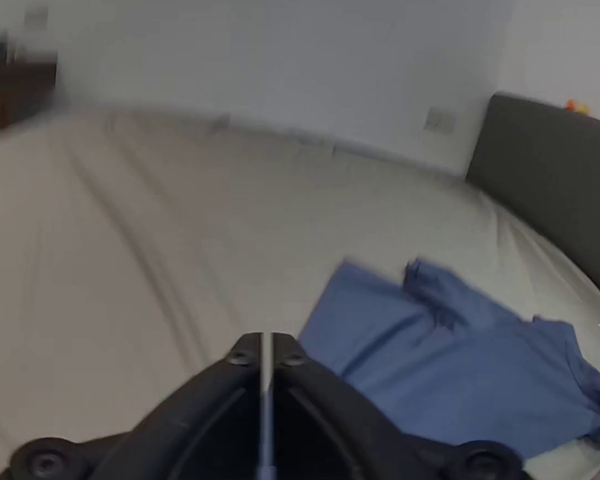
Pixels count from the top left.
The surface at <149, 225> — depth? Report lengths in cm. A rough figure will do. 50 cm.
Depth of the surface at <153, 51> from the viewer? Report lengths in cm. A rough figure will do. 113 cm.
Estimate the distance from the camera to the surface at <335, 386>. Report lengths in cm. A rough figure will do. 8 cm.
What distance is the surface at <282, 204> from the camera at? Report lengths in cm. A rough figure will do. 71 cm.
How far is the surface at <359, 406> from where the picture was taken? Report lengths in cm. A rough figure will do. 7 cm.
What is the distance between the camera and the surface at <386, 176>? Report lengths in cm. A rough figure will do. 113 cm.
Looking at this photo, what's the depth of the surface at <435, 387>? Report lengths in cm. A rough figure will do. 36 cm.
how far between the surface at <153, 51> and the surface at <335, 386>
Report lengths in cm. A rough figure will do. 153 cm.
